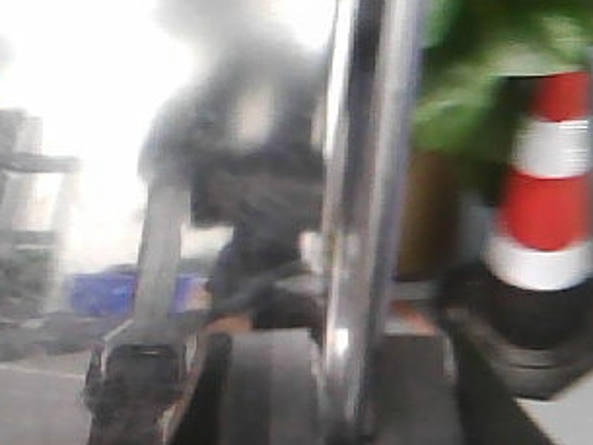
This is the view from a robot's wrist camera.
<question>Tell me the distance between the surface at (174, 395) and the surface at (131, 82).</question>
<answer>53mm</answer>
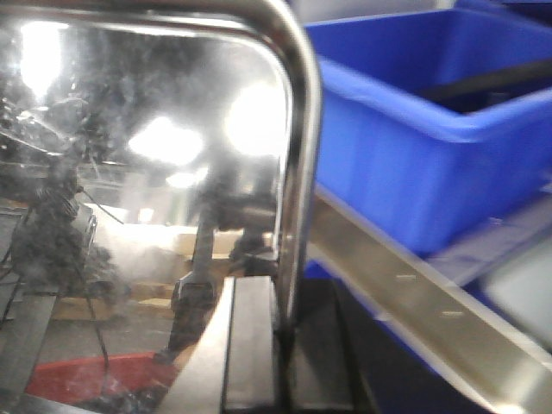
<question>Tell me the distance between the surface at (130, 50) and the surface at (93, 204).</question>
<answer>53mm</answer>
